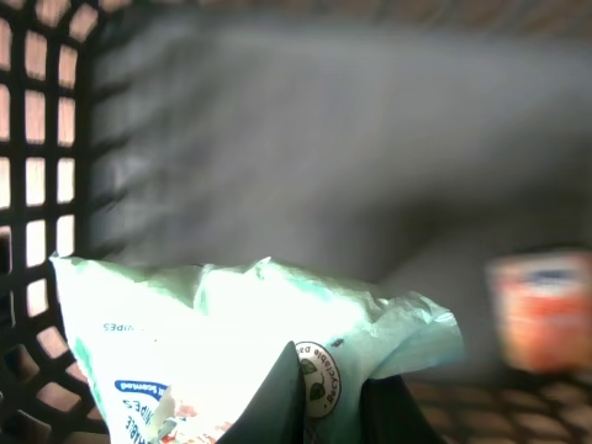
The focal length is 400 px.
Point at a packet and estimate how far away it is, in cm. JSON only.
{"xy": [548, 284], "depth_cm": 25.7}
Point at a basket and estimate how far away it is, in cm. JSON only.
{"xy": [21, 204], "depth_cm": 21.2}
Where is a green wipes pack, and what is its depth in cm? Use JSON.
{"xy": [180, 332], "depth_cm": 9.8}
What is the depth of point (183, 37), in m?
0.254
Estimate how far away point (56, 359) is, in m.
0.231
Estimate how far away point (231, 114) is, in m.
0.265
